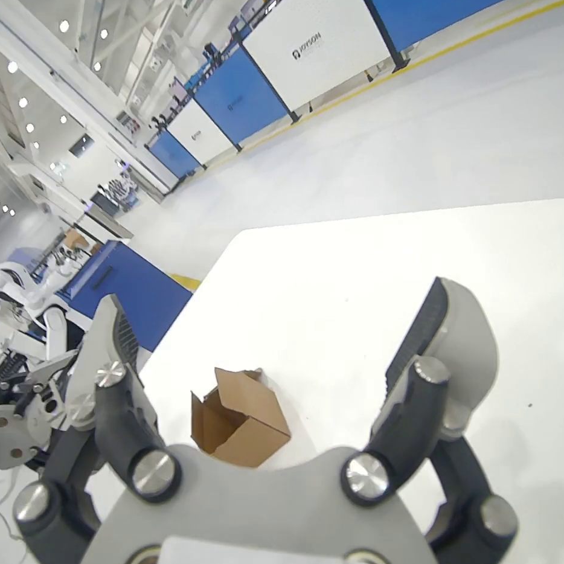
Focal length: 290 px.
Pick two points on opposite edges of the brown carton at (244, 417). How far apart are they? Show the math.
Actual size ≈ 13.5 cm
Edges: (191, 417), (284, 417)
Size in the image = 284 - 191 = 93 px
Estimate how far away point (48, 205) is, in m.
5.678
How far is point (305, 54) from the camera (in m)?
2.948
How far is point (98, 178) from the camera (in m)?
5.778
